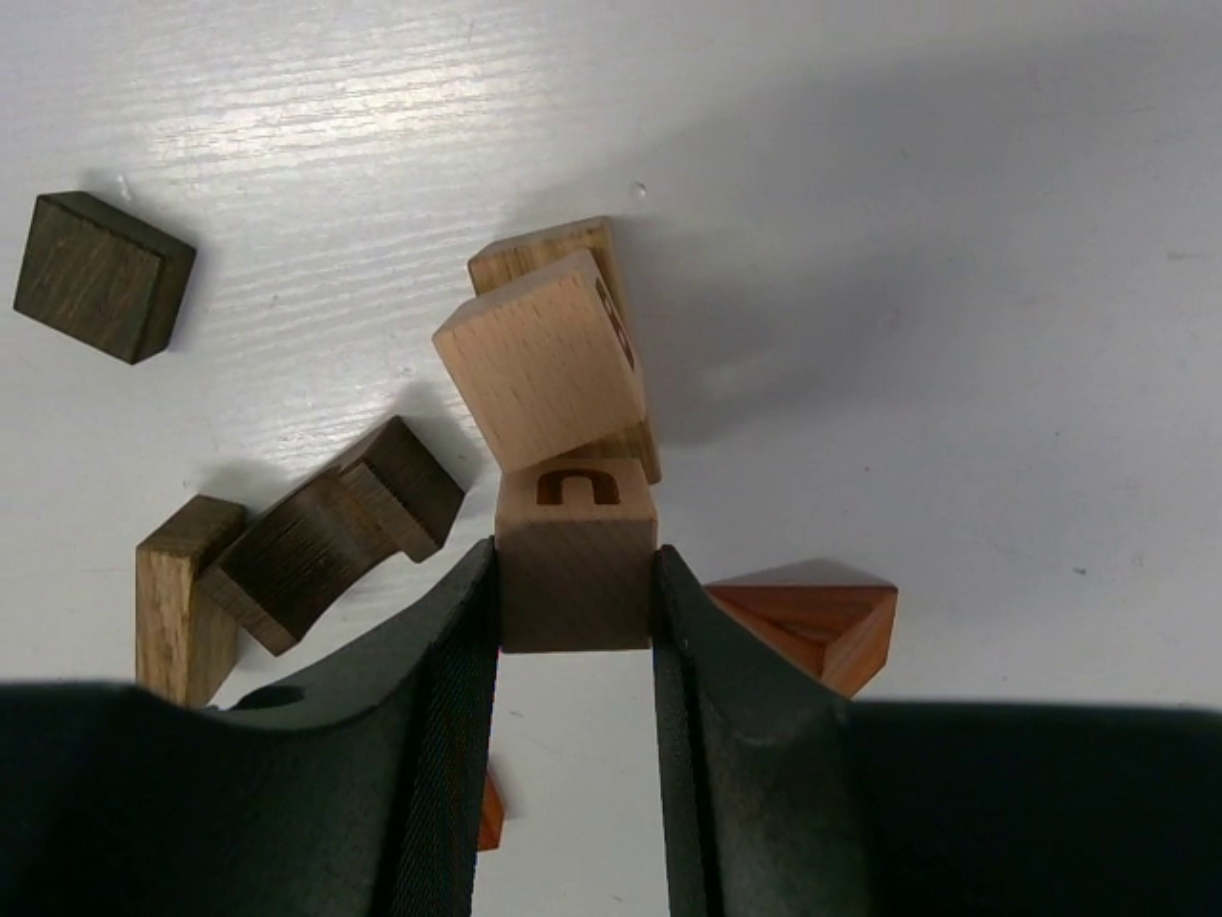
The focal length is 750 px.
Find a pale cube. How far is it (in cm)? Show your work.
Position in the image: (575, 535)
Edges: (499, 555), (652, 555)
Size in pixels = 652 - 499 = 153 px
Physical size ≈ 2.8 cm
Distance from the camera = focal length * physical size / size in pixels = 750 * 2.8 / 153 = 13.7 cm
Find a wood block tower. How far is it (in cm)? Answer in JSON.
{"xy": [545, 354], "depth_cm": 13.2}
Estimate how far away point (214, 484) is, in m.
0.209
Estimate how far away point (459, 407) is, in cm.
20.0
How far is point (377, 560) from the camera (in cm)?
20.6
